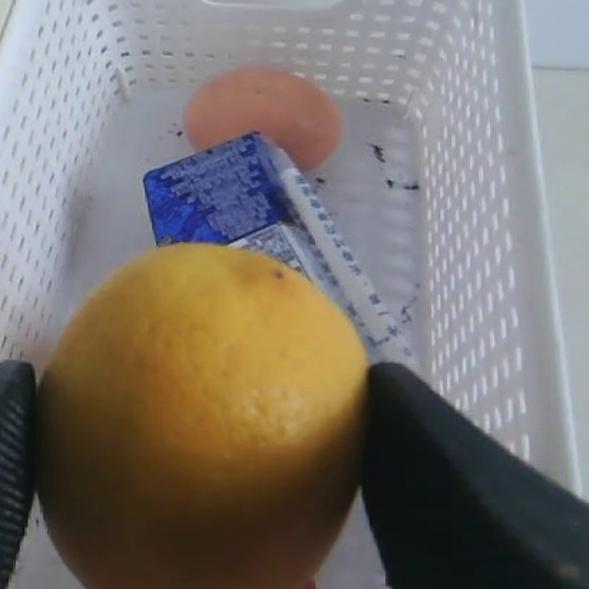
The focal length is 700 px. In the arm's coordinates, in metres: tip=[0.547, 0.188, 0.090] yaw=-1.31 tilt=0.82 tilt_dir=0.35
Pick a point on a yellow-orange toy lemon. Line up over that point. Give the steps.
Yellow-orange toy lemon: pixel (199, 376)
Where the gripper would land: (206, 416)
Gap right in the picture ≈ 0.001 m
Gap up in the picture ≈ 0.000 m
Picture right, in the arm's axes = (cos(yaw), sin(yaw)) = (cos(-1.31), sin(-1.31)) = (0.258, -0.966)
Picture up, in the arm's axes = (-sin(yaw), cos(yaw)) = (0.966, 0.258)
Move = gap right × picture right + gap up × picture up = 0.001 × (0.258, -0.966) + 0.000 × (0.966, 0.258) = (0.000, -0.001) m
New position = tip + move = (0.547, 0.188) + (0.000, -0.001) = (0.547, 0.187) m
Distance to move = √(0.000² + (-0.001)²) = 0.001 m
Already lined up (within 0.02 m)? 0.001 < 0.02, so yes
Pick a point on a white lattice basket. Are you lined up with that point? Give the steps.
White lattice basket: pixel (457, 188)
Where the gripper would land: (206, 416)
Gap right in the picture ≈ 0.073 m
Gap up in the picture ≈ 0.085 m
Picture right, in the arm's axes = (cos(yaw), sin(yaw)) = (cos(-1.31), sin(-1.31)) = (0.258, -0.966)
Picture up, in the arm's axes = (-sin(yaw), cos(yaw)) = (0.966, 0.258)
Move = gap right × picture right + gap up × picture up = 0.073 × (0.258, -0.966) + 0.085 × (0.966, 0.258) = (0.101, -0.049) m
New position = tip + move = (0.547, 0.188) + (0.101, -0.049) = (0.648, 0.139) m
Distance to move = √(0.101² + (-0.049)²) = 0.112 m
Lined up (within 0.02 m)? 0.112 ≥ 0.02, so no
